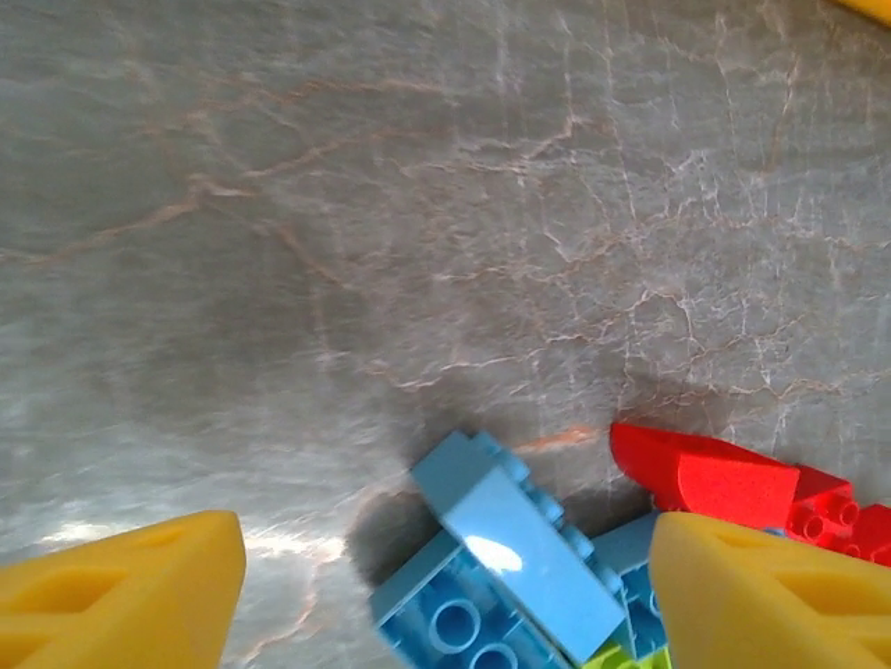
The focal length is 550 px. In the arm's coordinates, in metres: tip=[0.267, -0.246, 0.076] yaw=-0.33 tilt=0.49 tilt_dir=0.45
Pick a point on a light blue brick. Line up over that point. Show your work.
Light blue brick: pixel (518, 547)
Where the gripper would land: (366, 435)
Gap right in the image ≈ 0.032 m
Gap up in the image ≈ -0.024 m
Image right, in the arm's axes = (cos(yaw), sin(yaw)) = (cos(-0.33), sin(-0.33)) = (0.946, -0.324)
Image up, in the arm's axes = (-sin(yaw), cos(yaw)) = (0.324, 0.946)
Move = gap right × image right + gap up × image up = 0.032 × (0.946, -0.324) + (-0.024) × (0.324, 0.946) = (0.022, -0.033) m
Target = tip + move = (0.267, -0.246) + (0.022, -0.033) = (0.289, -0.279) m
Distance to move = √(0.022² + (-0.033)²) = 0.040 m
Lined up to begin with (within 0.02 m)? 0.040 ≥ 0.02, so no
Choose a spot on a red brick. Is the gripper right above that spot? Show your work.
Red brick: pixel (703, 475)
Where the gripper would land: (366, 435)
Gap right in the image ≈ 0.088 m
Gap up in the image ≈ -0.013 m
Image right, in the arm's axes = (cos(yaw), sin(yaw)) = (cos(-0.33), sin(-0.33)) = (0.946, -0.324)
Image up, in the arm's axes = (-sin(yaw), cos(yaw)) = (0.324, 0.946)
Move = gap right × image right + gap up × image up = 0.088 × (0.946, -0.324) + (-0.013) × (0.324, 0.946) = (0.079, -0.041) m
Target = tip + move = (0.267, -0.246) + (0.079, -0.041) = (0.346, -0.287) m
Distance to move = √(0.079² + (-0.041)²) = 0.089 m
Lined up (within 0.02 m)? 0.089 ≥ 0.02, so no
